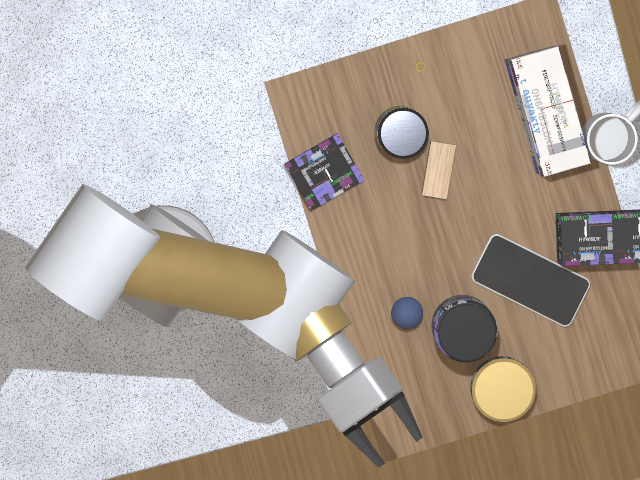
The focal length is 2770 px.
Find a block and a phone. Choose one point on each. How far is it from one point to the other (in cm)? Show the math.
Block: pixel (438, 169), depth ≈ 366.9 cm
Phone: pixel (530, 280), depth ≈ 369.6 cm
Offset across the image ≈ 19.3 cm
Depth offset = 369.6 − 366.9 = 2.7 cm
Distance = √(offset across the image² + depth offset²) = √(19.3² + 2.7²) = 19.5 cm
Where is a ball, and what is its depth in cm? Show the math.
Location: (407, 312)
Opposite edges: (391, 313), (422, 313)
Apparent size = 422 − 391 = 31 px
Real size ≈ 4.1 cm
Depth = focal length × real size ÷ apparent size = 2770 × 4.1 ÷ 31 = 366.4 cm
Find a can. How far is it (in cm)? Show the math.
Location: (401, 132)
Opposite edges: (383, 112), (420, 150)
Apparent size = √((420 − 383)² + (150 − 112)²) = 53 px
Real size ≈ 6.8 cm
Depth = focal length × real size ÷ apparent size = 2770 × 6.8 ÷ 53 = 355.4 cm
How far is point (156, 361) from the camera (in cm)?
370.7
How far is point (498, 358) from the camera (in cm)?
368.4
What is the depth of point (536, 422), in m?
4.34
